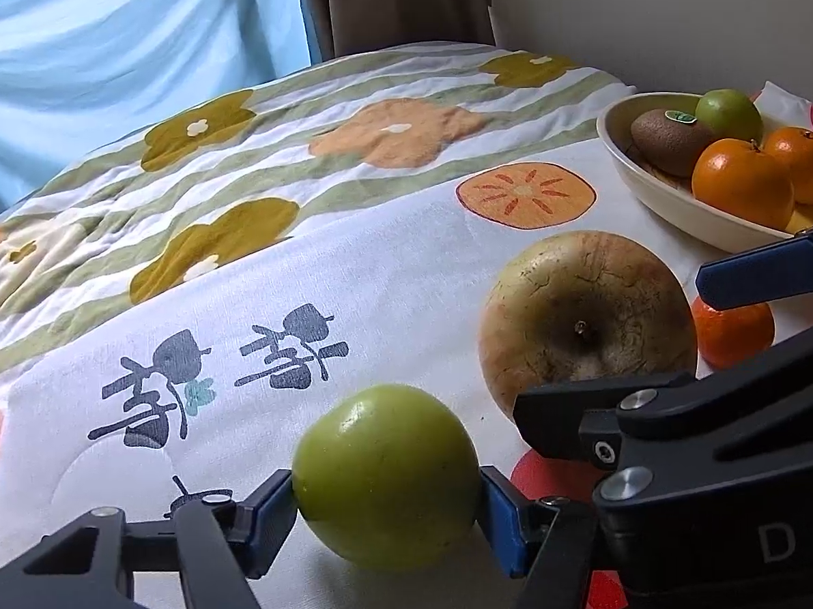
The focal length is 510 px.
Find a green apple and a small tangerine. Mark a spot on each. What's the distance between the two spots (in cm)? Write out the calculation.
Green apple: pixel (389, 479), depth: about 12.3 cm
Small tangerine: pixel (734, 329), depth: about 16.8 cm
Offset in the image plane: about 14.4 cm
Depth offset = 16.8 - 12.3 = 4.5 cm
Distance = sqrt(offset in the image plane^2 + depth offset^2) = sqrt(14.4^2 + 4.5^2) = 15.1 cm
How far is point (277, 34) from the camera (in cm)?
127.4
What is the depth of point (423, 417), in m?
0.131
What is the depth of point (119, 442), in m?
0.210
